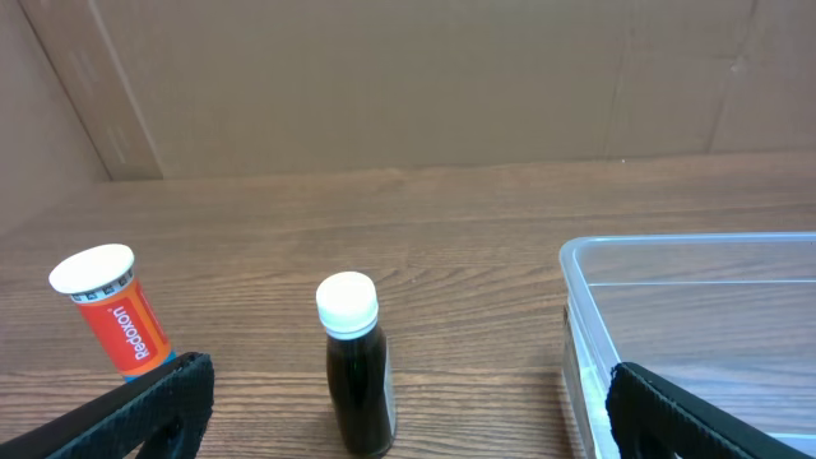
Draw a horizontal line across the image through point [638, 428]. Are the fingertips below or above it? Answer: In the image, the fingertips are above point [638, 428].
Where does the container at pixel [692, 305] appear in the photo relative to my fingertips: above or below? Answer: In the photo, the container at pixel [692, 305] is above the fingertips.
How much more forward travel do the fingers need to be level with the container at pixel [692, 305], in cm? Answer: 15.0 cm in the pointing direction.
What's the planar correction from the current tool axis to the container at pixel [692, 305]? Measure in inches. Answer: Go 7.4 in to the right and 3.6 in down.
